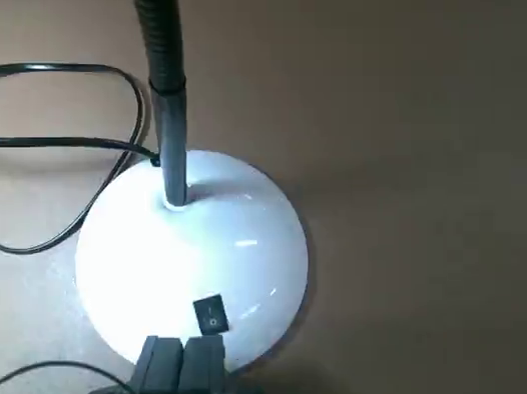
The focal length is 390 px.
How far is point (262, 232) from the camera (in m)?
0.235
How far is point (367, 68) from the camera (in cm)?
27.9
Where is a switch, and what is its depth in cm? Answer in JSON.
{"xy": [208, 314], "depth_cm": 20.2}
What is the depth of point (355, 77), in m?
0.277
